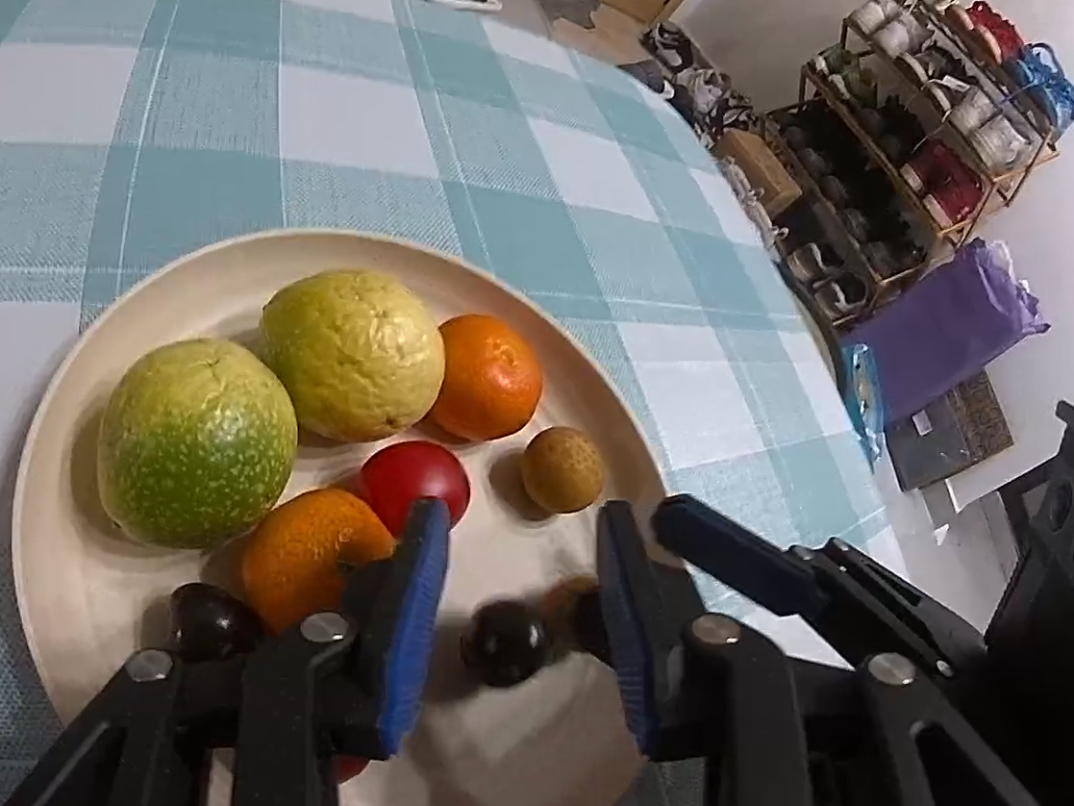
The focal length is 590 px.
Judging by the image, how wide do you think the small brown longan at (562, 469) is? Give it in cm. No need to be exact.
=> I'd estimate 3 cm.
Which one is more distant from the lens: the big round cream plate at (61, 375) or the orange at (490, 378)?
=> That's the orange.
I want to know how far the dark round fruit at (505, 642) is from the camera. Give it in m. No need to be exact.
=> Approximately 0.15 m.
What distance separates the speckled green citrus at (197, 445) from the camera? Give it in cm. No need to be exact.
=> Estimated at 12 cm.
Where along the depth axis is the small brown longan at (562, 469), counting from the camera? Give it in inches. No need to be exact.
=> Depth: 8 in.
